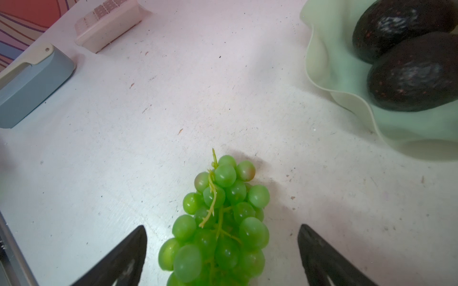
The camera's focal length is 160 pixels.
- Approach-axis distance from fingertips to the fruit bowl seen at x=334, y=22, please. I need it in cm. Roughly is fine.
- 16 cm
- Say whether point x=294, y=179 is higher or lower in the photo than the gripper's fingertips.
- higher
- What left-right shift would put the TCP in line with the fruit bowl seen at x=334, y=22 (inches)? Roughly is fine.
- 5 in right
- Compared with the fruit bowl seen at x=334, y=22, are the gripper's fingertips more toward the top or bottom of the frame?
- bottom
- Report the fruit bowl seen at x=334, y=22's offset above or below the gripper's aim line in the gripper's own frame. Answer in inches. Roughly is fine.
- 5 in up
